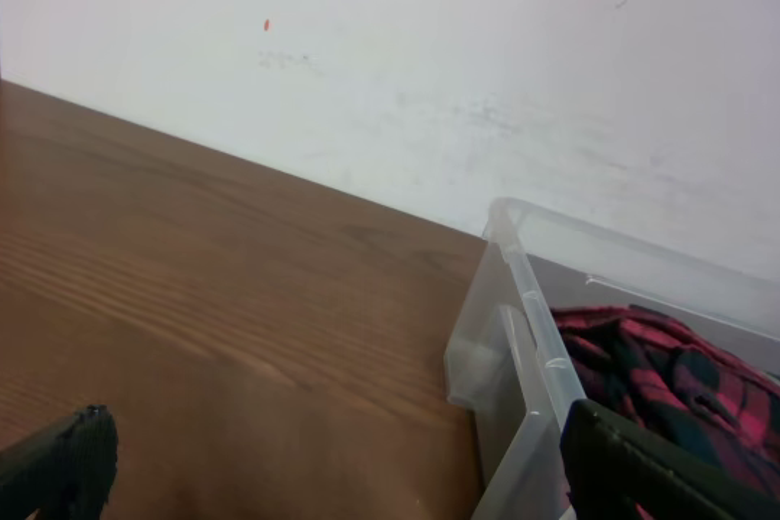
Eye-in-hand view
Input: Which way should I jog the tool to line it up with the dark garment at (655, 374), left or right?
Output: Right
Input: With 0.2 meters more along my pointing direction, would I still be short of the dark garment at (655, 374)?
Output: No
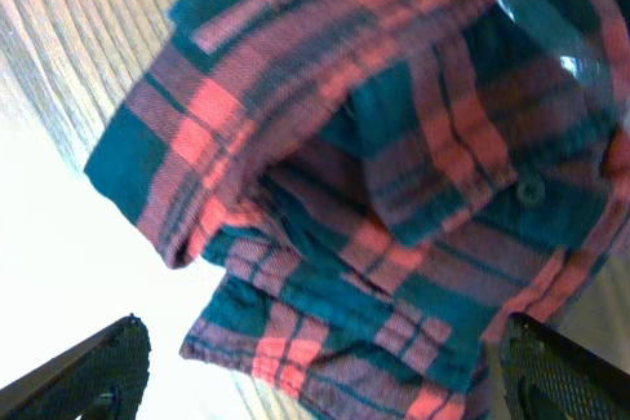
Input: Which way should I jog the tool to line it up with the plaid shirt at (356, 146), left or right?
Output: Right
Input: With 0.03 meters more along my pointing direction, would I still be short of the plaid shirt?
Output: Yes
